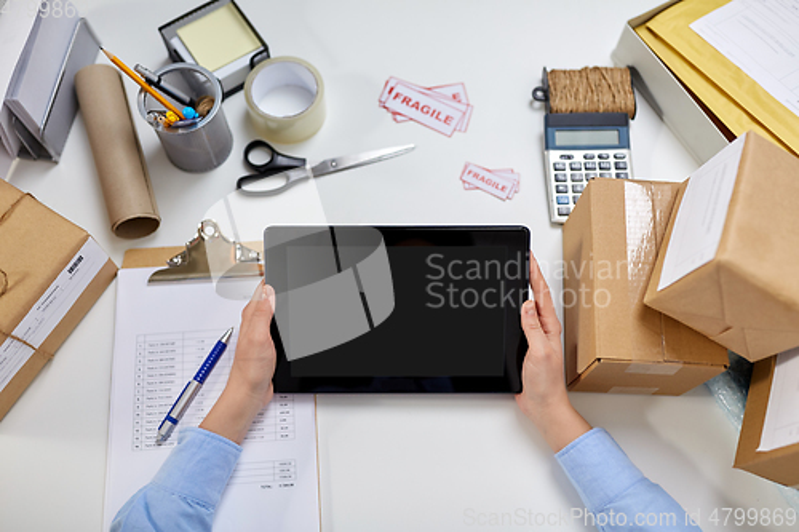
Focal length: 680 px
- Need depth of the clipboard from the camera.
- Approx. 73.6 cm
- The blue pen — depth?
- Approx. 69.1 cm
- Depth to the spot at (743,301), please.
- Approx. 55.0 cm
